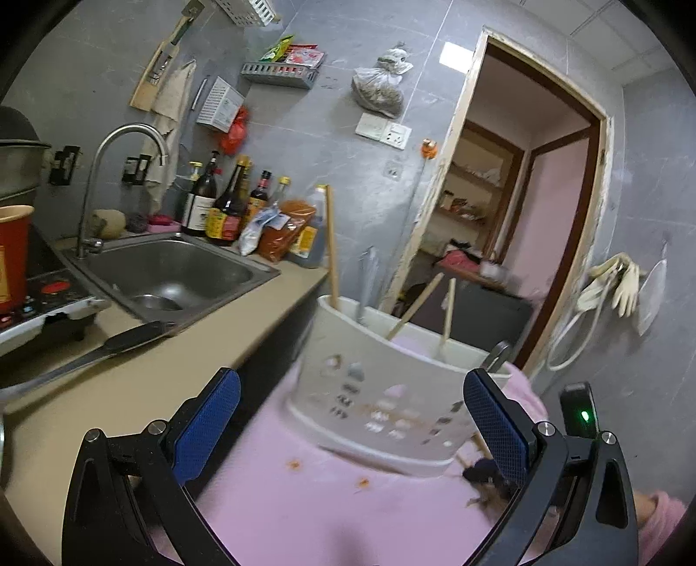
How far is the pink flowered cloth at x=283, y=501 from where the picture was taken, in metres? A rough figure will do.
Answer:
0.15 m
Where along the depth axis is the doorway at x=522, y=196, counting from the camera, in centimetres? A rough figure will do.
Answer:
172 cm
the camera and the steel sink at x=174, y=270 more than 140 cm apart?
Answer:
No
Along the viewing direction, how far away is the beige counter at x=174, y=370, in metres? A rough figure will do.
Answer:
0.23 m
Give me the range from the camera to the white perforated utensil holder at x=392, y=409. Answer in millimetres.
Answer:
201 mm
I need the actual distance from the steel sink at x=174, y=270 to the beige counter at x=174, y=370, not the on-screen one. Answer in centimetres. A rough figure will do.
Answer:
51 cm
